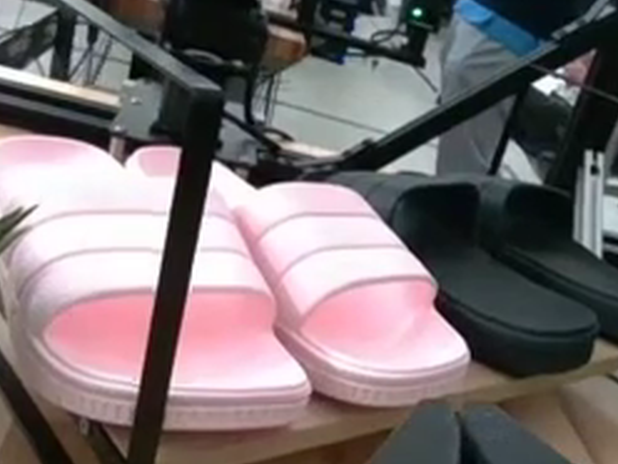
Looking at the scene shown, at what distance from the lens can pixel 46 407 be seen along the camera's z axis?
38.6cm

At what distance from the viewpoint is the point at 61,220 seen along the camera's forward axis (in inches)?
13.43

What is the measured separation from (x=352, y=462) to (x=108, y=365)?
153 mm

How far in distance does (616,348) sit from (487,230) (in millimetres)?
117

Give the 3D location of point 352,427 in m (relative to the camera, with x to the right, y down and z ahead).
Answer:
(0.020, 0.087, 0.353)

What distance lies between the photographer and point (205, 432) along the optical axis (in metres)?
0.311

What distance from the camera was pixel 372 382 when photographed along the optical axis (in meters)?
0.341

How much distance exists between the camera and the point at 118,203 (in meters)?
0.359

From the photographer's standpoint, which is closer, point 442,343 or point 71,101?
point 442,343

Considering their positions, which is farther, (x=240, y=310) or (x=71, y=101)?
(x=71, y=101)

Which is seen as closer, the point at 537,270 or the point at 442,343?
the point at 442,343

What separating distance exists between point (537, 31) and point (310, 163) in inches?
68.32

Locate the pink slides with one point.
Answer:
(205, 283)

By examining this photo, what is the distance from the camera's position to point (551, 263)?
0.531 meters

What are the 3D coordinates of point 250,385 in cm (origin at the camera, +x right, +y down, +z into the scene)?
(-2.1, 5.7, 29.9)

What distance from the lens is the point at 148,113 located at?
78.4 centimetres

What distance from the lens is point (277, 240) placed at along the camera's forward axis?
1.250ft

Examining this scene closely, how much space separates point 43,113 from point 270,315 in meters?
0.471
